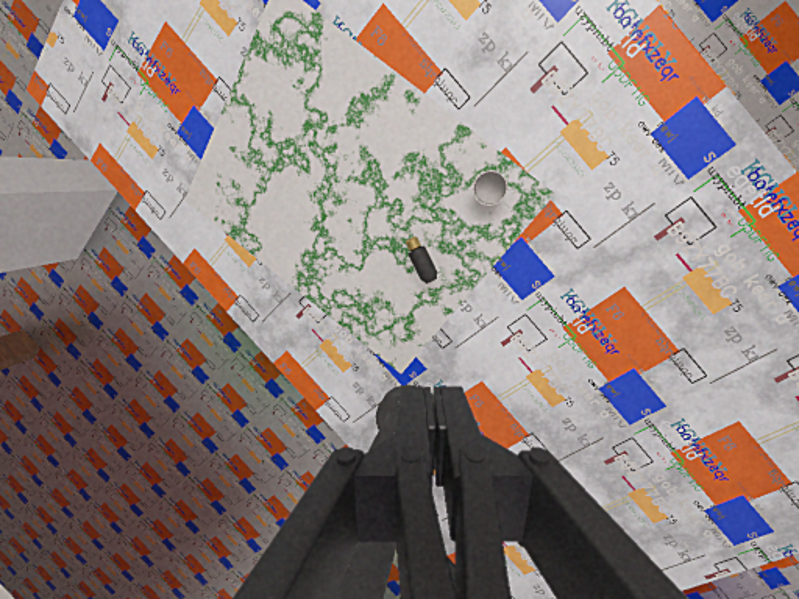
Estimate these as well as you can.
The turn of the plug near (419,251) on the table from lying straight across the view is 62 deg.
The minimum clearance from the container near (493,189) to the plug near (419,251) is 3.0 inches.
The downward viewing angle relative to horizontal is 67 deg.
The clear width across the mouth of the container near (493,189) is 1.2 inches.
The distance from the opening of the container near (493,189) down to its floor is 0.9 inches.
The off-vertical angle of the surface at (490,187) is 90 deg.
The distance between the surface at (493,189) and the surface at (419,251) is 4.0 inches.
